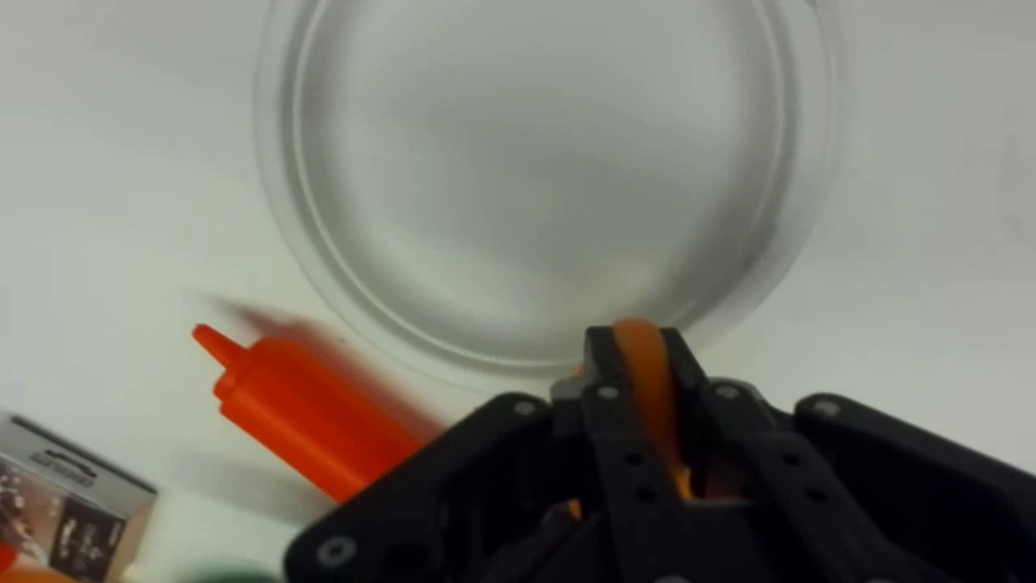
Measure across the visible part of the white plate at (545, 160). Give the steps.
True span ≈ 19.0 cm
Edges: (268, 193), (823, 193)
Apparent span = 823 − 268 = 555 px
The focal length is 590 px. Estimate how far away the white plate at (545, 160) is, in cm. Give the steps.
Depth = focal length × true span / apparent span = 590 × 19.0 / 555 = 20.2 cm
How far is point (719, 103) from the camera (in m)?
0.188
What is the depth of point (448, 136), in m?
0.204
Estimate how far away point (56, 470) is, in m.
0.257
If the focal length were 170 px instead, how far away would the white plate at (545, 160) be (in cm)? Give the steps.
Depth = focal length × true span / apparent span = 170 × 19.0 / 555 = 5.8 cm
